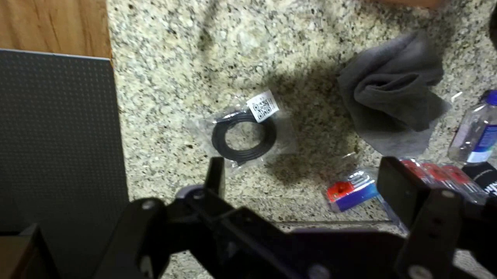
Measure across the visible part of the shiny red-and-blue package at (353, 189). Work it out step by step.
True size ≈ 7.6 cm
Opposite edges: (347, 176), (360, 203)
Size in pixels = √((360 − 347)² + (203 − 176)²) = 30 px
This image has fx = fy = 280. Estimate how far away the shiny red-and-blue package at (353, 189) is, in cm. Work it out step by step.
Distance = focal length × true size / size in pixels = 280 × 7.6 / 30 = 70.9 cm
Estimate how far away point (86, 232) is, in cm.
198.1
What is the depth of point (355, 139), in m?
0.643
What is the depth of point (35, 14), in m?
1.166
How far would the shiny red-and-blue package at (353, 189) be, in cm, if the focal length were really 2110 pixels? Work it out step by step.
Distance = focal length × true size / size in pixels = 2110 × 7.6 / 30 = 534.5 cm
